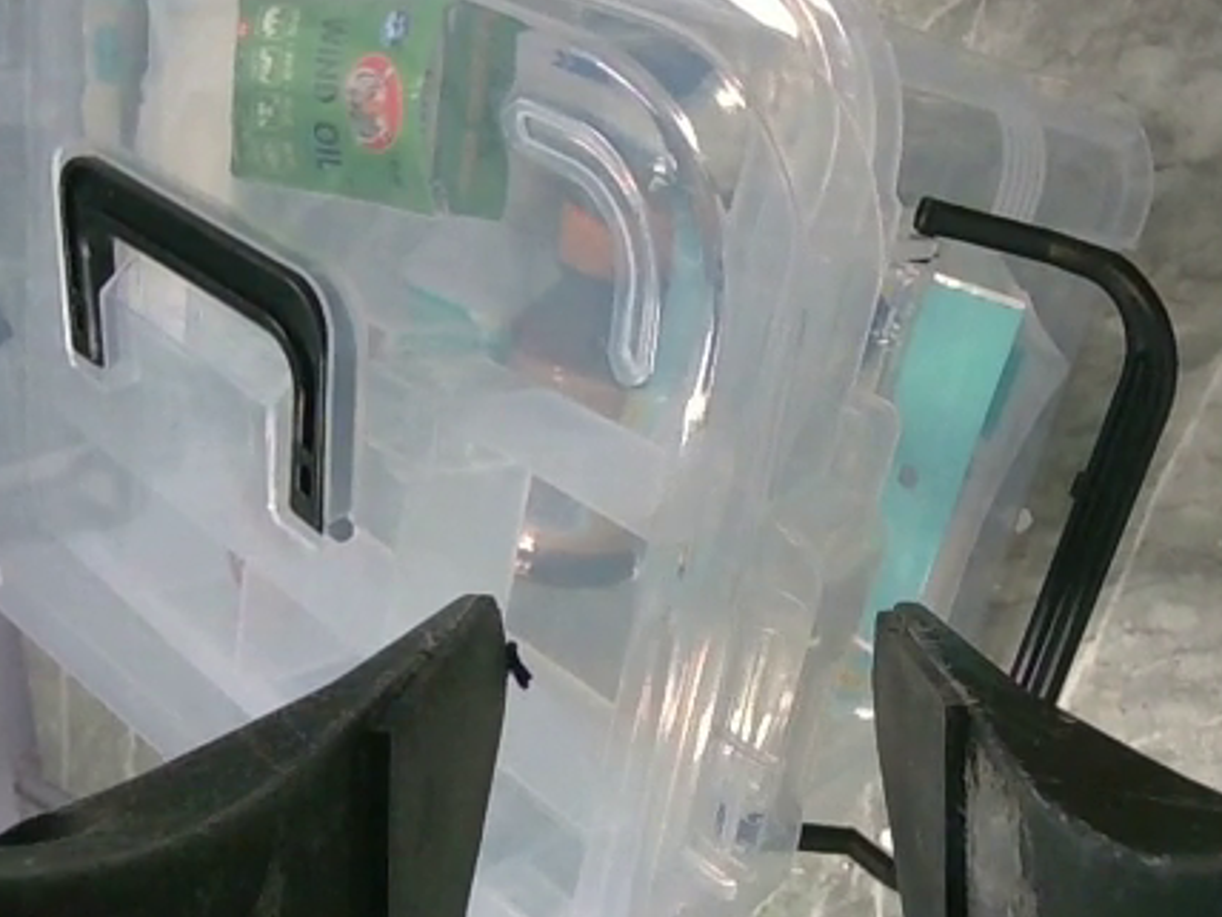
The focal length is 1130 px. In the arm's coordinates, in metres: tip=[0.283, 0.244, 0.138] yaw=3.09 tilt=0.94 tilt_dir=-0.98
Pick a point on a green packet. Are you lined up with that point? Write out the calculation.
Green packet: at (364, 92)
Going straight down, the gripper lands at: (709, 610)
Error right in the picture ≈ -0.072 m
Error up in the picture ≈ 0.072 m
Picture right, in the arm's axes = (cos(yaw), sin(yaw)) = (cos(3.09), sin(3.09)) = (-0.999, 0.052)
Picture up, in the arm's axes = (-sin(yaw), cos(yaw)) = (-0.052, -0.999)
Move = error right × picture right + error up × picture up = -0.072 × (-0.999, 0.052) + 0.072 × (-0.052, -0.999) = (0.068, -0.076) m
Target = tip + move = (0.283, 0.244) + (0.068, -0.076) = (0.351, 0.168) m
Length of the move = √(0.068² + (-0.076)²) = 0.102 m
Lined up (within 0.02 m)? 0.102 ≥ 0.02, so no
